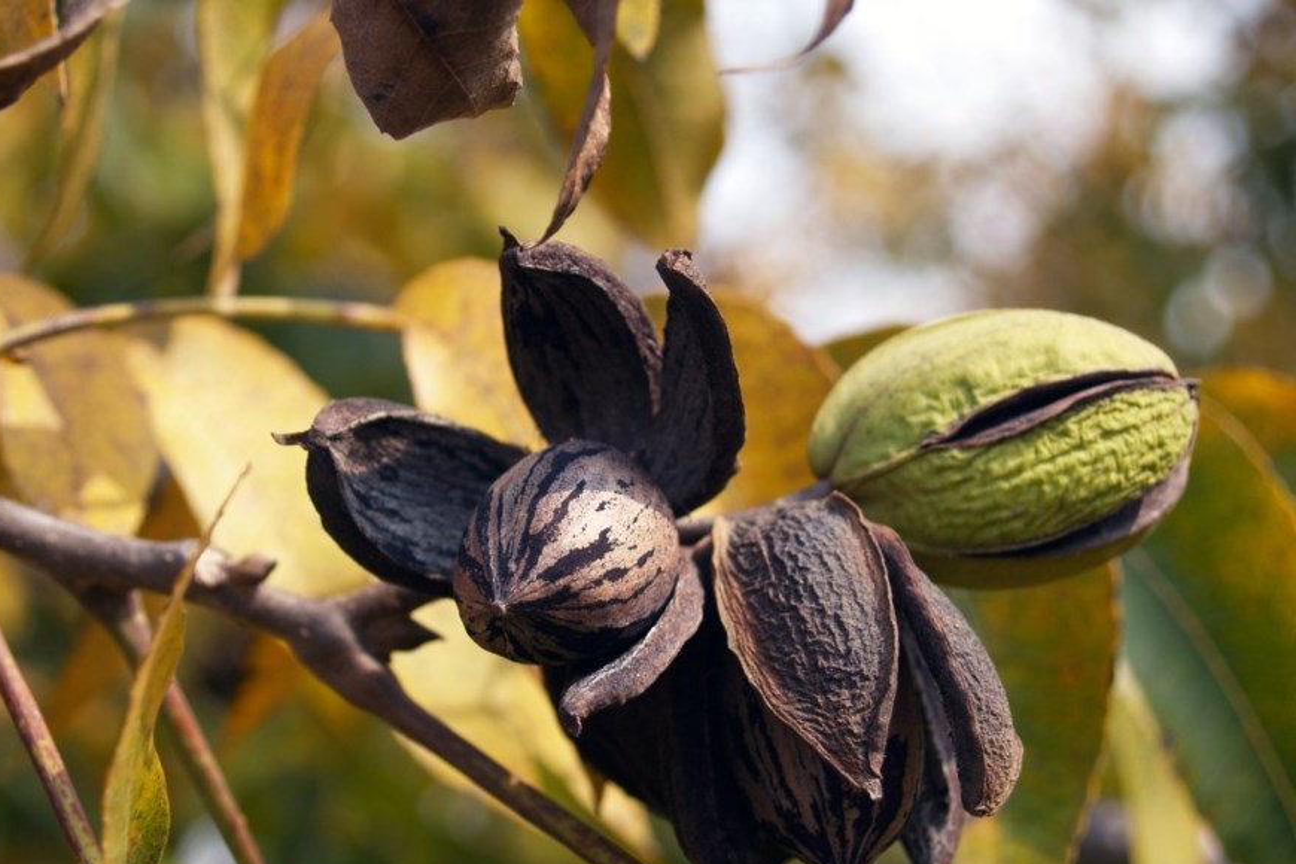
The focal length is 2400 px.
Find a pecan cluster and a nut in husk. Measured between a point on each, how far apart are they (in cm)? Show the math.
Pecan cluster: at (697, 623), depth: about 25.9 cm
Nut in husk: at (1009, 441), depth: about 27.0 cm
Offset in the image plane: about 4.1 cm
Depth offset = 27.0 - 25.9 = 1.1 cm
Total distance = sqrt(offset in the image plane^2 + depth offset^2) = sqrt(4.1^2 + 1.1^2) = 4.2 cm
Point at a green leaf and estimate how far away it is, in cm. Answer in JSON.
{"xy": [1049, 784], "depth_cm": 32.8}
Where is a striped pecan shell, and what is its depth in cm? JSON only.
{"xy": [566, 556], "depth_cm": 25.0}
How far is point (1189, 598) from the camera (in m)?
0.36
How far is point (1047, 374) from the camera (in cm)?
27.3
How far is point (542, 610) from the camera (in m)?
0.25
